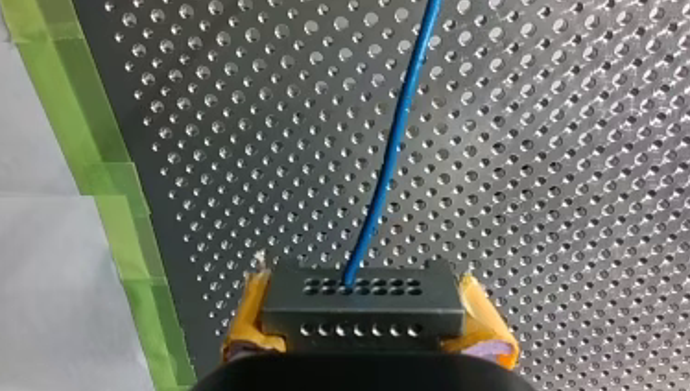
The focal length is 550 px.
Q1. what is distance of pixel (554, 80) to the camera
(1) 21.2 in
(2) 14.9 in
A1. 2

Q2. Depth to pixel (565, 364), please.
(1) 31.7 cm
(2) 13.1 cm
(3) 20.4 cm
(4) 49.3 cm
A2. 4

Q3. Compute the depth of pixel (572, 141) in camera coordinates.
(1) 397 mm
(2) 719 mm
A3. 1

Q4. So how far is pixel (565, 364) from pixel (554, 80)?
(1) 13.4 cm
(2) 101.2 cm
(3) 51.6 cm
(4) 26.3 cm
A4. 4

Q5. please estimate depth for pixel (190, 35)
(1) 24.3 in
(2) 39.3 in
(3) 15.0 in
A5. 3

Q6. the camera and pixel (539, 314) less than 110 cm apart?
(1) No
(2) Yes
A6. 2

